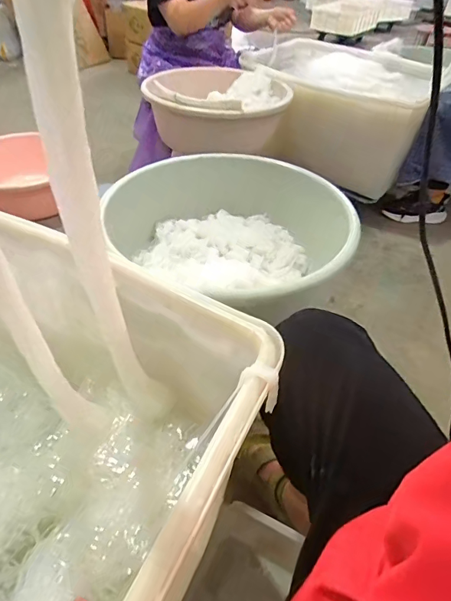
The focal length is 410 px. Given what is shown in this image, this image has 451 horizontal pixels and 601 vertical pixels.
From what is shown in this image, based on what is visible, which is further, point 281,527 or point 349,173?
point 349,173

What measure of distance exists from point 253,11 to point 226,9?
0.101m

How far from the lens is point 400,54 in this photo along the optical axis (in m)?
1.468

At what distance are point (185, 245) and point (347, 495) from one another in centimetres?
57.6

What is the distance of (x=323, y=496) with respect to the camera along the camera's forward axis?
0.458m

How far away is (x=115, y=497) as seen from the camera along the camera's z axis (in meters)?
0.549

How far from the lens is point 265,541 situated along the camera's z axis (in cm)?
70.8

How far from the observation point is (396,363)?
106.3 cm

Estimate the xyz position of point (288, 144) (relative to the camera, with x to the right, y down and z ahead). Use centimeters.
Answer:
(20.2, -50.1, 131.9)

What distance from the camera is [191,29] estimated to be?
1.427 meters

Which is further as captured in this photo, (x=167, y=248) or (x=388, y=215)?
(x=388, y=215)

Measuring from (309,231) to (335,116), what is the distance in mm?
357

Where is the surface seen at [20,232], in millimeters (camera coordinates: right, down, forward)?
(-318, -105, 639)

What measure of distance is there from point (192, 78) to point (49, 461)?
4.093ft

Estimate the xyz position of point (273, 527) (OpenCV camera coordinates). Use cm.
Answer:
(8.2, 38.7, 70.0)

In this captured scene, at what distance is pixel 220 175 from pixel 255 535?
97.9cm

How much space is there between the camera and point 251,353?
0.521 metres

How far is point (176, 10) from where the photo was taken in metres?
1.335

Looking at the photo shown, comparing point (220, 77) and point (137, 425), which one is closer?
point (137, 425)

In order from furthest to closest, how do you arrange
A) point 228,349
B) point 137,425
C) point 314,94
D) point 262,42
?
point 262,42
point 314,94
point 137,425
point 228,349

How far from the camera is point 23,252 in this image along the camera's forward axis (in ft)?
2.151

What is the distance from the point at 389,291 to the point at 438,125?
0.537 metres

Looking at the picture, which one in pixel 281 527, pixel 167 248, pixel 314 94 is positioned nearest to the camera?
pixel 281 527
